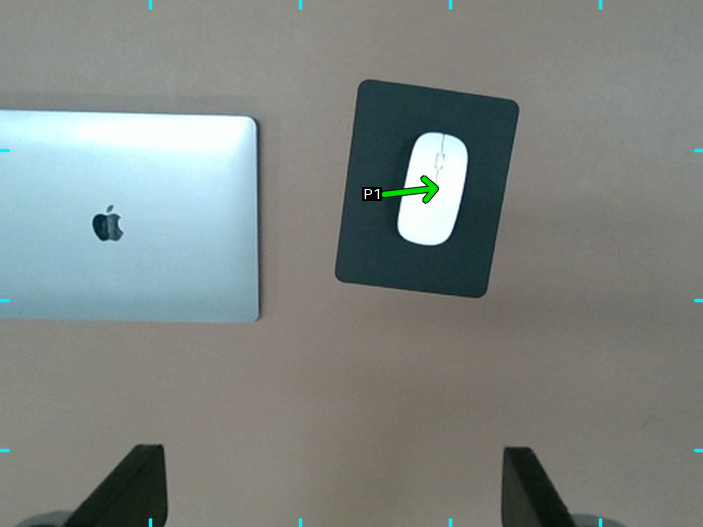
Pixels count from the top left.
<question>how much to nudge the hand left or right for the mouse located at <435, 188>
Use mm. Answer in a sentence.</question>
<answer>Relative to the jaws, the side-to-side position of the mouse located at <435, 188> is 75mm right.</answer>
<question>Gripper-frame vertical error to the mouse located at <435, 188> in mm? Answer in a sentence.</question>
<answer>The tool-frame vertical offset from the gripper line to the mouse located at <435, 188> comes out to 98mm up.</answer>
